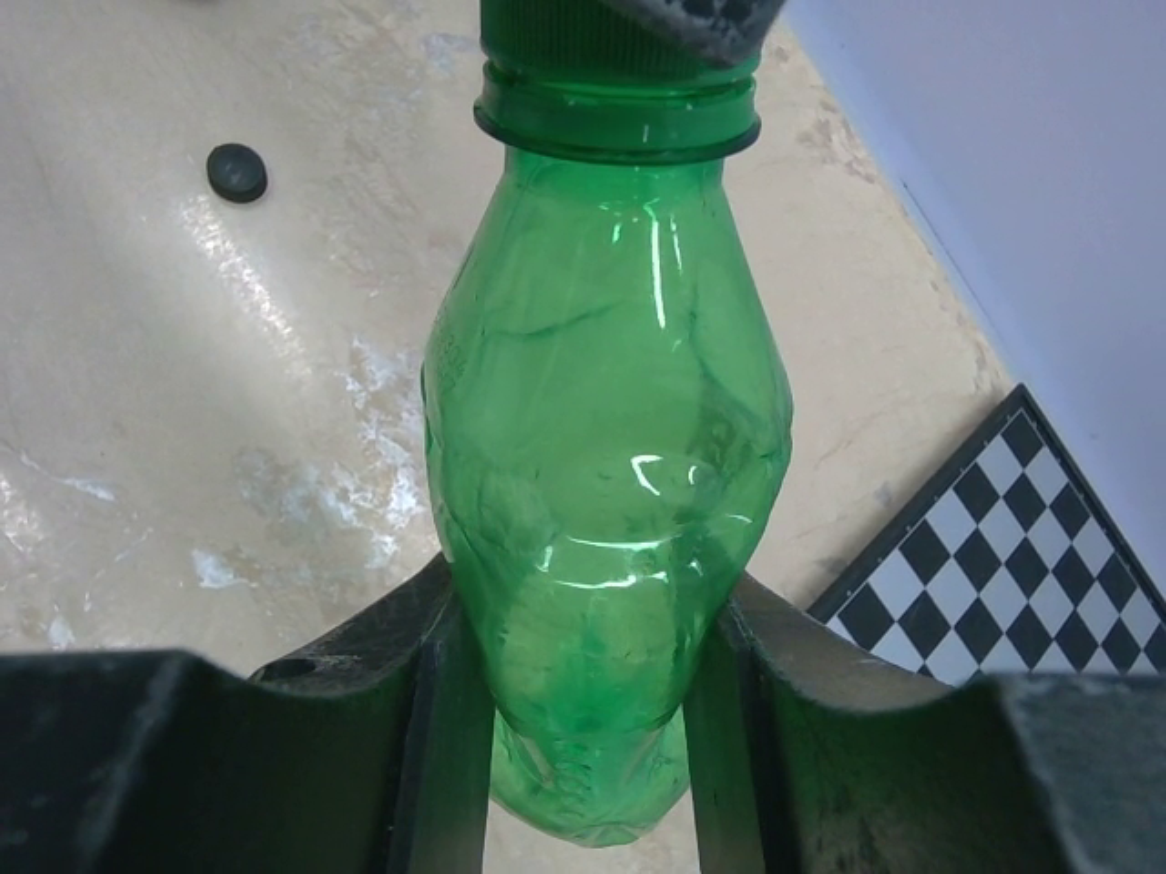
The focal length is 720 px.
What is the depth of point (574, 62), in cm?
7.0
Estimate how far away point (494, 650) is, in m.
0.103
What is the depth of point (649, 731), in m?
0.114
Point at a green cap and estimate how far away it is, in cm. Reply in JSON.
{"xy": [585, 86], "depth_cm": 7.1}
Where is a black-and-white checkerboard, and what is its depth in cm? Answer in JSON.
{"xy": [1002, 572], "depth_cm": 52.6}
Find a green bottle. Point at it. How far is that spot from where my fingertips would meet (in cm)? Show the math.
Where the fingertips would meet: at (590, 534), depth ≈ 14.9 cm
Green bottle: at (609, 408), depth ≈ 8.6 cm
Ahead = object depth - fingertip depth = 8.6 - 14.9 = -6.3 cm
Right of the fingertips ≈ 0.3 cm
Down from the fingertips ≈ -2.3 cm
Total distance = sqrt(ahead^2 + right^2 + down^2) = sqrt((-6.3)^2 + 0.3^2 + (-2.3)^2) = 6.7 cm
